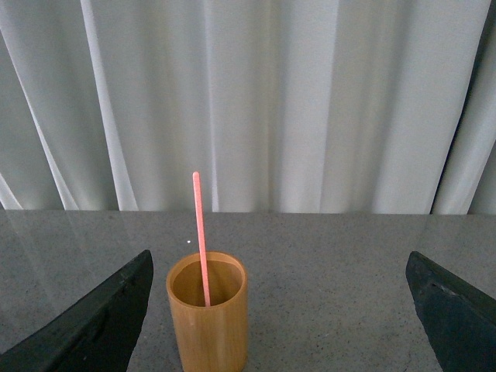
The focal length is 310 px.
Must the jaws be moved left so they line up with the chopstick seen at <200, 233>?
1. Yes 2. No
1
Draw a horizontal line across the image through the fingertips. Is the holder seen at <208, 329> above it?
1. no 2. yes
1
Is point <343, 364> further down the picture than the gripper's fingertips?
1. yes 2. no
1
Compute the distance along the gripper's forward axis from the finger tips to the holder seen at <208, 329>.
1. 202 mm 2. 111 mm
2
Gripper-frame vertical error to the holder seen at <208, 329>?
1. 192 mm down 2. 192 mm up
1
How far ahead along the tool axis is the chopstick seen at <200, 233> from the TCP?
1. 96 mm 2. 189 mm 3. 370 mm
2
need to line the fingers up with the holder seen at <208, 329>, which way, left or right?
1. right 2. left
2
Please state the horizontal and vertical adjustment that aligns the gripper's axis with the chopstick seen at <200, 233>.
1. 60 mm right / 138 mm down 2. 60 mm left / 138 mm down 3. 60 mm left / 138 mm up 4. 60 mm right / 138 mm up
2
